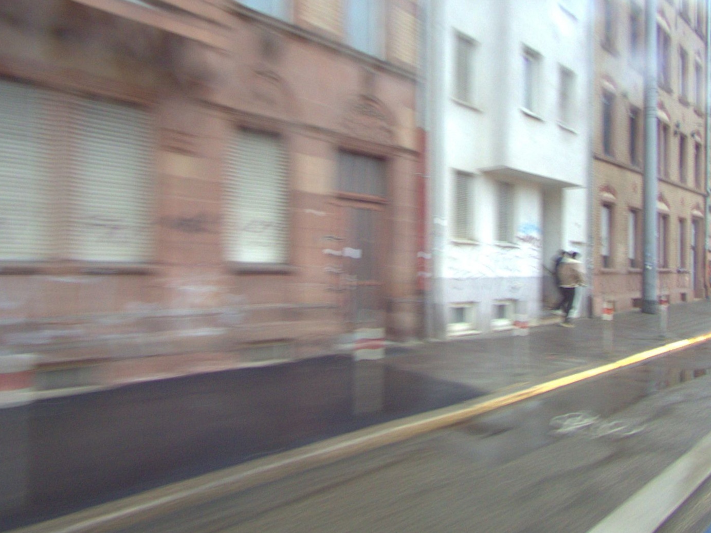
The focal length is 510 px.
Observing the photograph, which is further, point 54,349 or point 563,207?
point 563,207

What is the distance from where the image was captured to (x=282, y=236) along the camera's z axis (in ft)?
25.8

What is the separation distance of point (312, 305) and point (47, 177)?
3947mm

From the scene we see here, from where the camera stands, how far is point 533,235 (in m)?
12.7

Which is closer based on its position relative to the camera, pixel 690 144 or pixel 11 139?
pixel 11 139

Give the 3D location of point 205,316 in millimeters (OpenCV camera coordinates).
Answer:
(-1972, 639, 6625)

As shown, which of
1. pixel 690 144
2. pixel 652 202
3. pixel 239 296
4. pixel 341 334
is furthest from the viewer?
pixel 690 144

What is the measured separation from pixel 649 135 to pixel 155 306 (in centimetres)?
1582

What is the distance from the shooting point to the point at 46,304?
541 centimetres

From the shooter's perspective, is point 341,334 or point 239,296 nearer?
point 239,296

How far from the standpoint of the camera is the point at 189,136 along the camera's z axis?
21.1ft

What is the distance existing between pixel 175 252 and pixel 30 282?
5.43 ft

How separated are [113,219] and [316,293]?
3185 millimetres

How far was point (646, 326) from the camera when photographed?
12752 millimetres

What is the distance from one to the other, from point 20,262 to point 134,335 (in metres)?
1.44

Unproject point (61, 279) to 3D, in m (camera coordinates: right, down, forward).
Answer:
(-3.27, 0.14, 5.50)

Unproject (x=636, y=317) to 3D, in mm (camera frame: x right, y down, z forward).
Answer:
(7769, 1372, 14653)

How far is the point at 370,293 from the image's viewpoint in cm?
933

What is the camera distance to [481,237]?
441 inches

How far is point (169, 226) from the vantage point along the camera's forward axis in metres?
6.33

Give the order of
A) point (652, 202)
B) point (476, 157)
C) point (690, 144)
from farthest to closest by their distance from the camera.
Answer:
point (690, 144)
point (652, 202)
point (476, 157)

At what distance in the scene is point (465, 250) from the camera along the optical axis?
1077 centimetres

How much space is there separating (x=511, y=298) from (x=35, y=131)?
33.1 feet
